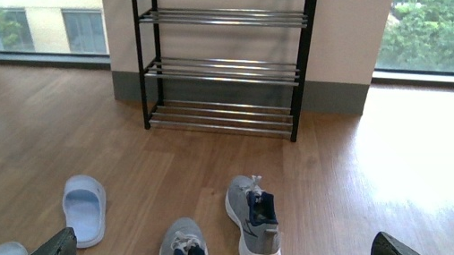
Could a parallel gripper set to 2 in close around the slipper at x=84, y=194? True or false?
False.
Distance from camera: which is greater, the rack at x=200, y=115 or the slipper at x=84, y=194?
The rack.
